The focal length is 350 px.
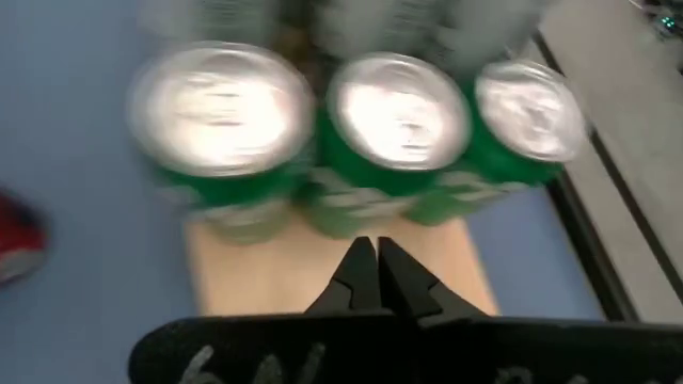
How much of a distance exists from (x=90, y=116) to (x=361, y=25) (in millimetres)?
233

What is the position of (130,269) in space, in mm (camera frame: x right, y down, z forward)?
(-151, 53, 241)

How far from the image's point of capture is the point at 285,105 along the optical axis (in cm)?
12.8

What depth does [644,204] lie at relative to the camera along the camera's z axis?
1.467 m

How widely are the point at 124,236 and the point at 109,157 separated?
0.209 ft

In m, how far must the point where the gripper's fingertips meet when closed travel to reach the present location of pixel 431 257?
0.151

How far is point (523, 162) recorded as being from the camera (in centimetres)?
15.5

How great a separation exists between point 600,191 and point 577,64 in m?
0.693

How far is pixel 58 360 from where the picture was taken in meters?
0.216

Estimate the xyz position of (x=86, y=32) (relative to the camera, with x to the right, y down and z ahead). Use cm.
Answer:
(-21.9, -13.7, 29.0)

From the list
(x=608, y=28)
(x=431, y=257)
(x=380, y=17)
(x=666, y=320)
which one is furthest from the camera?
(x=608, y=28)

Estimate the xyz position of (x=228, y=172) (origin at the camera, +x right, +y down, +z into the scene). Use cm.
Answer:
(-3.9, -0.7, 11.7)

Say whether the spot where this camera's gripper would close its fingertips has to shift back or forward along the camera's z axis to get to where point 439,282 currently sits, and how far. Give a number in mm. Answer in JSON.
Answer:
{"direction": "back", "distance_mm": 35}

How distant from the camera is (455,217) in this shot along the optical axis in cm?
22.9

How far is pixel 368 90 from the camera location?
143 millimetres

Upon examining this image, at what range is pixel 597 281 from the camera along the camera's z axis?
0.319m

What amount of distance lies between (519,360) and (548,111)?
6.14 inches

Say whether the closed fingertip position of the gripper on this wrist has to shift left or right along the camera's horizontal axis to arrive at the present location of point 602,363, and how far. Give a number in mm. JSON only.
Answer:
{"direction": "right", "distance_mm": 17}

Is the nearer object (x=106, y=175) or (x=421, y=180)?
(x=421, y=180)

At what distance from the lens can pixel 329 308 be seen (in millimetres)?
62

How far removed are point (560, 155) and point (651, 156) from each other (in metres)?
1.951

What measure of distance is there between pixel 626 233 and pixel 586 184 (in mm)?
245

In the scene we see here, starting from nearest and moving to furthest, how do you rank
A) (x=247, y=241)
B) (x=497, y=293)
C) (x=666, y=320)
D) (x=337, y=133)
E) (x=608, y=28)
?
(x=337, y=133), (x=247, y=241), (x=497, y=293), (x=666, y=320), (x=608, y=28)

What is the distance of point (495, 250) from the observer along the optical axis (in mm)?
311

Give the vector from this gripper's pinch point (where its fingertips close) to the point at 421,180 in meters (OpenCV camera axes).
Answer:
(0.020, -0.024, 0.032)
